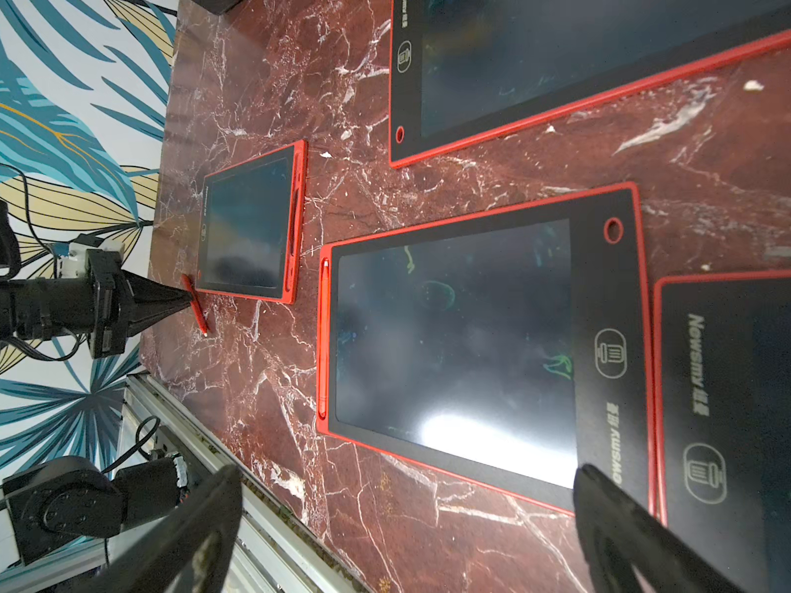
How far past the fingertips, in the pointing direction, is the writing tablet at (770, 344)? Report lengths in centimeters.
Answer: 3.9
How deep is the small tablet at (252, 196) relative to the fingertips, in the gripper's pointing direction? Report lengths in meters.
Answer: 0.301
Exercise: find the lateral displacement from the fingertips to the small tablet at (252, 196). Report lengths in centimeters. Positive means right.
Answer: -16.7
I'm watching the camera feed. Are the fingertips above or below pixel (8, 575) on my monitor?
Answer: above
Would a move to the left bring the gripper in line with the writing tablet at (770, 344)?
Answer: no
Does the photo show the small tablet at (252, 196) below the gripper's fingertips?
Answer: no
